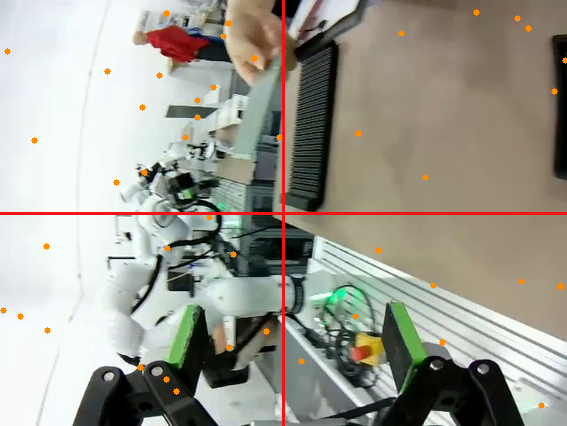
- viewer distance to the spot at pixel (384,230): 0.6 m.
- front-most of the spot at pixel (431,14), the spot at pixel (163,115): The spot at pixel (431,14).
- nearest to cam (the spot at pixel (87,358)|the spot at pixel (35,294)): The spot at pixel (87,358).
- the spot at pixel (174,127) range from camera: 4.5 m.
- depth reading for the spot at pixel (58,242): 4.1 m.
